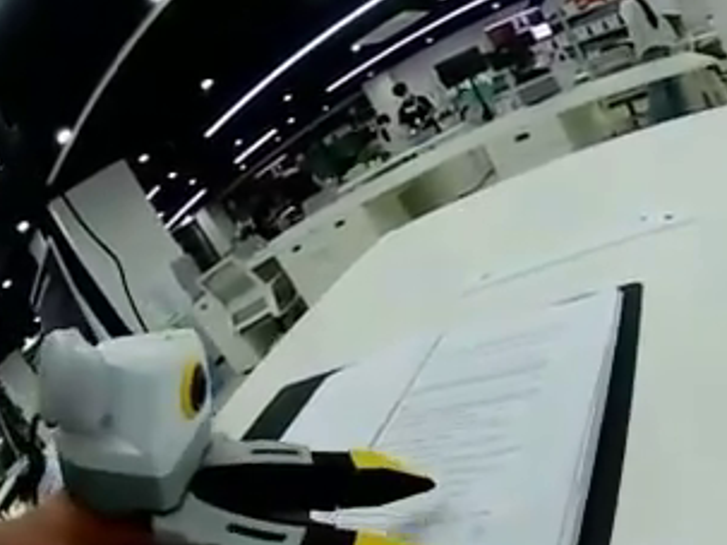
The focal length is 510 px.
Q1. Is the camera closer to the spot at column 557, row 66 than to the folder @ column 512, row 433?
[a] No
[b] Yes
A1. a

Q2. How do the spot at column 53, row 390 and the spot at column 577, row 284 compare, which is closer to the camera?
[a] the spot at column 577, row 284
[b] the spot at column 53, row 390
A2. b

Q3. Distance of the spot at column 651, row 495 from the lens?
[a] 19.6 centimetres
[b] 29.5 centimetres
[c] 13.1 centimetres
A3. a

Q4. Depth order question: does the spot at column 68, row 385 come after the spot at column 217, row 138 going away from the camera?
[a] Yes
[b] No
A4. b

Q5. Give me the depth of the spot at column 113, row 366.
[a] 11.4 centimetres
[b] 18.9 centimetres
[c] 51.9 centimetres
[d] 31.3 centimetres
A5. b

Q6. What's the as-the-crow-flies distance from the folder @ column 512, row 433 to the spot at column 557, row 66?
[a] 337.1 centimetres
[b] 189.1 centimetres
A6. a

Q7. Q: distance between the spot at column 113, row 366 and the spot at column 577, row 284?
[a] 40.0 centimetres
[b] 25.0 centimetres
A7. a

